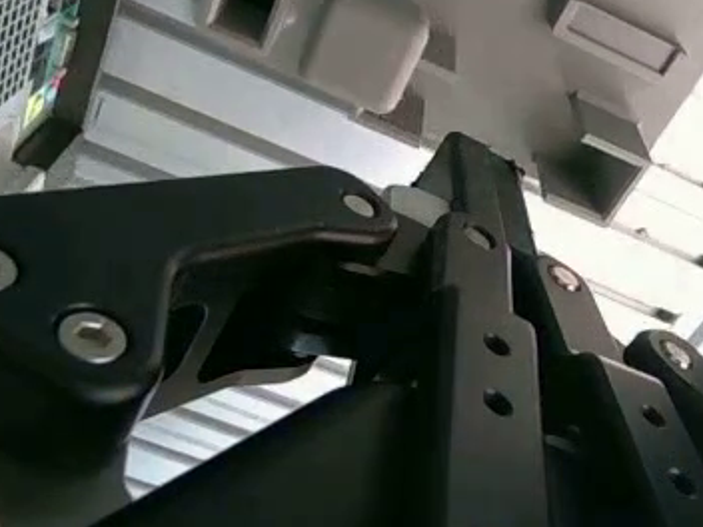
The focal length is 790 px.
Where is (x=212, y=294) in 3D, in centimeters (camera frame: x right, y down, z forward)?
(-1.7, 0.4, 10.0)

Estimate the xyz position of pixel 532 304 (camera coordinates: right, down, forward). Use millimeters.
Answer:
(28, 6, 122)

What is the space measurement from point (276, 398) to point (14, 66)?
0.842 feet

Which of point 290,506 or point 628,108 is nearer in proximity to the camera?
point 290,506

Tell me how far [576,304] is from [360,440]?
0.174 ft

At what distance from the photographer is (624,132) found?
33.9cm

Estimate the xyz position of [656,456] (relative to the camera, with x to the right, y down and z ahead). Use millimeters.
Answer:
(34, 22, 87)

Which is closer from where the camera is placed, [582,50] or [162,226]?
[162,226]

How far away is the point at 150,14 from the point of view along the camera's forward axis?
360 mm

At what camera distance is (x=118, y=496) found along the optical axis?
7.7cm

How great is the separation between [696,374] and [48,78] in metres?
0.310

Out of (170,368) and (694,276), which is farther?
(694,276)

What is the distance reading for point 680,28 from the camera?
0.327m

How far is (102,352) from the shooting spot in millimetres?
76

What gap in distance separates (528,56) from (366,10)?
0.160 meters

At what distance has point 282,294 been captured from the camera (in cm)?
10.7

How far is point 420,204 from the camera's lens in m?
0.136

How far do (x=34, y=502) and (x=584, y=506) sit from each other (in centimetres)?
5.6

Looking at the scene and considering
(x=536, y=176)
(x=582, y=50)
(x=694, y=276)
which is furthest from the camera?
(x=694, y=276)

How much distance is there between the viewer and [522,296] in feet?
0.409

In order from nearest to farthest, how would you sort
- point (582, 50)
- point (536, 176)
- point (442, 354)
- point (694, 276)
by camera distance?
point (442, 354)
point (582, 50)
point (536, 176)
point (694, 276)

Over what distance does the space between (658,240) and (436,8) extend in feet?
0.563

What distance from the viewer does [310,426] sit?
0.082 m
